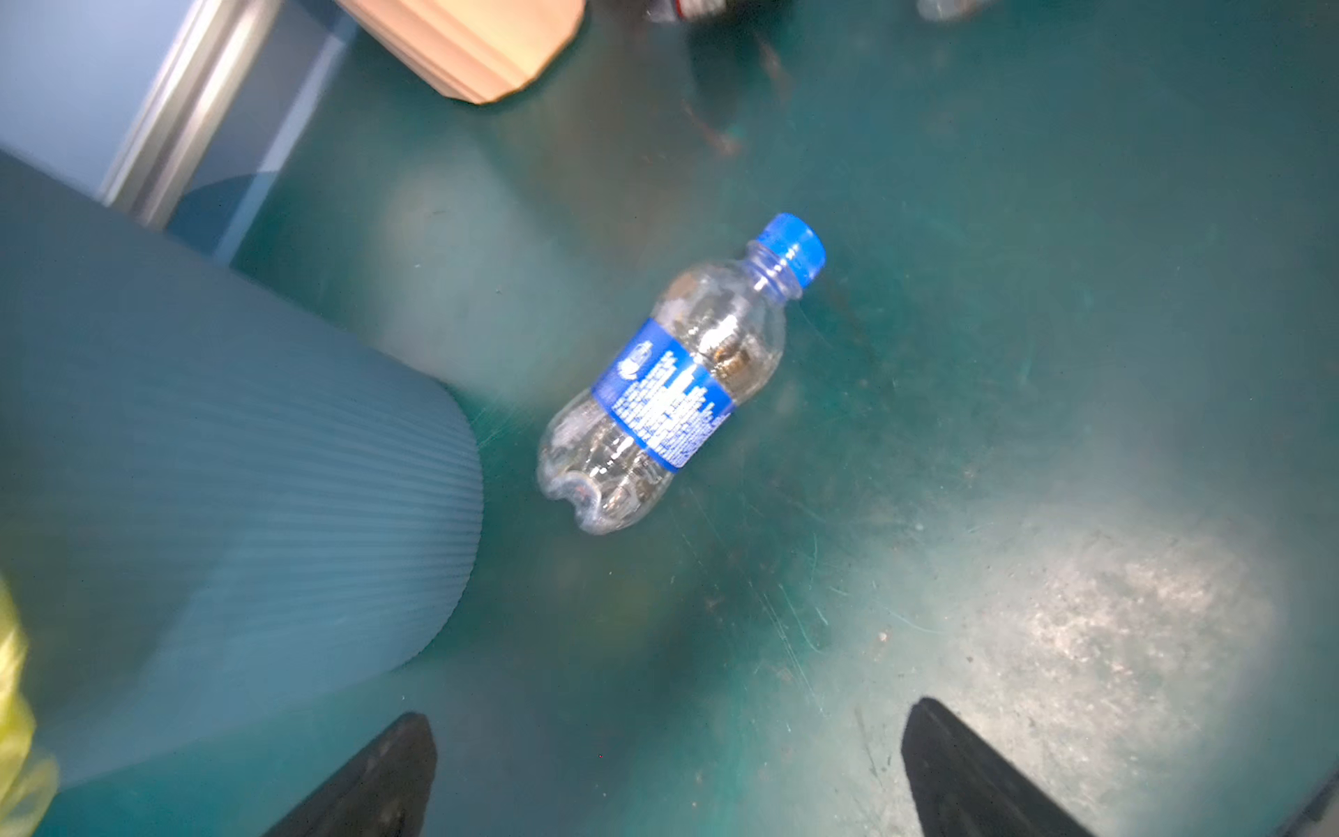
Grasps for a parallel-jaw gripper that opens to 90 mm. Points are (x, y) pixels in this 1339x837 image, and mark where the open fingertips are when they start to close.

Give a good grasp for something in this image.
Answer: [[630, 332], [743, 467]]

